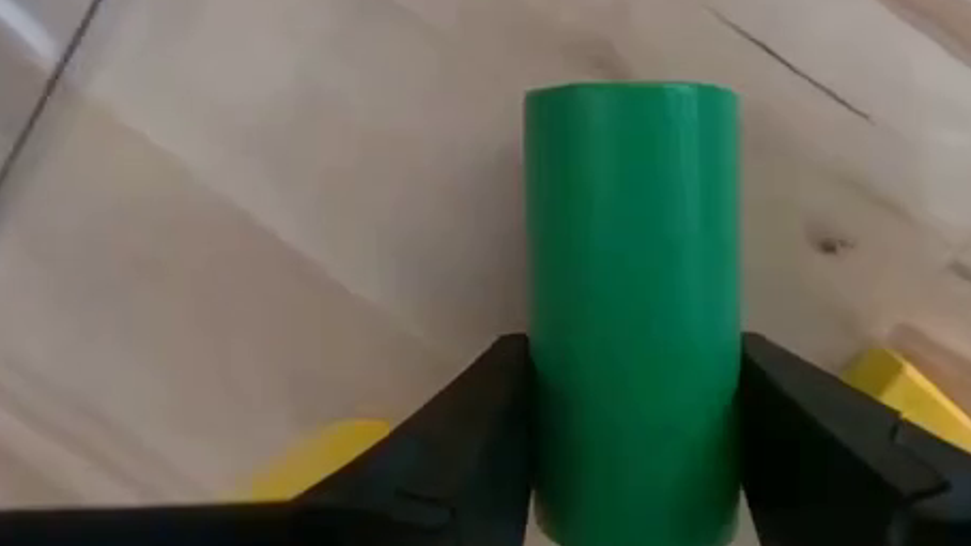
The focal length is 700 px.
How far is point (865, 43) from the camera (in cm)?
10.8
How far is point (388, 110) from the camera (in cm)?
11.6
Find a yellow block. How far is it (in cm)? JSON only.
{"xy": [882, 373], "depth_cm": 10.8}
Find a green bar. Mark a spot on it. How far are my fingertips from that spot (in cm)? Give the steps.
Where the fingertips would meet: pixel (638, 361), depth ≈ 10.9 cm
Green bar: pixel (634, 230), depth ≈ 8.7 cm
Forward = object depth - fingertip depth = 8.7 - 10.9 = -2.2 cm
Right of the fingertips ≈ -0.3 cm
Down from the fingertips ≈ -2.0 cm
Total distance = sqrt(forward^2 + right^2 + down^2) = sqrt((-2.2)^2 + (-0.3)^2 + (-2.0)^2) = 3.0 cm
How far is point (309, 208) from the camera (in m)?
0.119
